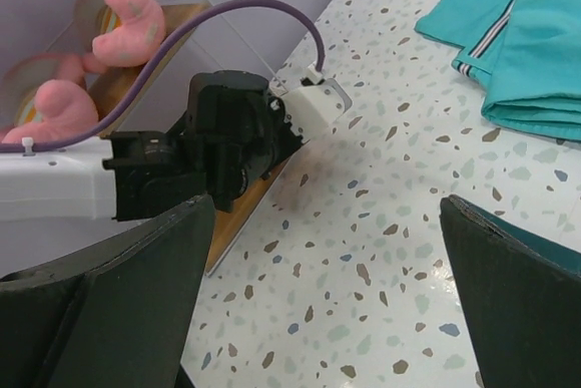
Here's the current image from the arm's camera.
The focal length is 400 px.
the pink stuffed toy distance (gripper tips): 39.4cm.
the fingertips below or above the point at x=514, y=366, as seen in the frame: Above.
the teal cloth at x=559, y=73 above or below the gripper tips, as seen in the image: Above.
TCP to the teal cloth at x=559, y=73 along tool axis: 25.0cm.
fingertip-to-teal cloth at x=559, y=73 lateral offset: 24.6cm right.
